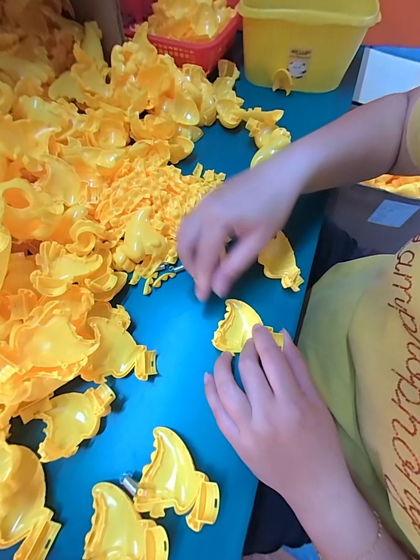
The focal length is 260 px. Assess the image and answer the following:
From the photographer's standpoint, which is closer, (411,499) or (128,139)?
(411,499)

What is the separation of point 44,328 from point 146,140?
287 millimetres

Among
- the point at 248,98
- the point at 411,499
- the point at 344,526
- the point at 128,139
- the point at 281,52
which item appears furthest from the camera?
the point at 248,98

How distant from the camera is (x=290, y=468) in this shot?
0.648ft

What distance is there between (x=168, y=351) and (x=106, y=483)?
12.2 cm

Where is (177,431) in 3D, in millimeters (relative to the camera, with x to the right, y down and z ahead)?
(-30, 143, 243)

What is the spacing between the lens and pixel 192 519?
0.19 metres

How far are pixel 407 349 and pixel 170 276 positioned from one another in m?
0.23

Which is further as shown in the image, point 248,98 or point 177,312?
point 248,98

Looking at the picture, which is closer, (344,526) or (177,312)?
(344,526)

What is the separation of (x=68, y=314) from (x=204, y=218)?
0.14m

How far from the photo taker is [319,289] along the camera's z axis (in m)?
0.43

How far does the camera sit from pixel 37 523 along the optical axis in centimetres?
20.9

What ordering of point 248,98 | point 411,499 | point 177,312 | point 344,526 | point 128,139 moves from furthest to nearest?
point 248,98, point 128,139, point 177,312, point 344,526, point 411,499

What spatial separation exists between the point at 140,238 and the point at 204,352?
0.483 ft

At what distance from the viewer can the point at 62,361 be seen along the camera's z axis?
0.725 ft

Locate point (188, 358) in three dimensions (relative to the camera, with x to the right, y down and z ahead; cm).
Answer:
(-2.4, 8.7, 28.6)

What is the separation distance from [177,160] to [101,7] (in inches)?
9.25

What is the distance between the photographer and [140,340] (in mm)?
284

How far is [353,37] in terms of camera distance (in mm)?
383

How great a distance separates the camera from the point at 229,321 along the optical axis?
0.896 ft

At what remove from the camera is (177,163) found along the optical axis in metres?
0.39

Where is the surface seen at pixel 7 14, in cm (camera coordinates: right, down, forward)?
(-29.6, -38.9, 37.8)
